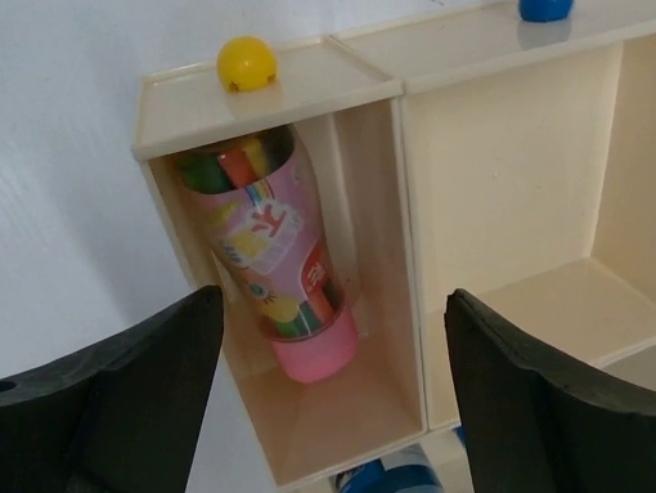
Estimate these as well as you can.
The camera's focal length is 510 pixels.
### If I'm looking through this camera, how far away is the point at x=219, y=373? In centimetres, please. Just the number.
27.7

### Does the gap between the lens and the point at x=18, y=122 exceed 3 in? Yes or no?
Yes

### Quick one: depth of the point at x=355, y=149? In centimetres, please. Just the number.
20.0

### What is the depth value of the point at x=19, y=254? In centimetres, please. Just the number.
21.1

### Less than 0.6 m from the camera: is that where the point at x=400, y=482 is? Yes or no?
Yes

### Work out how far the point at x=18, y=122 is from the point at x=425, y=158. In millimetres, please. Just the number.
166

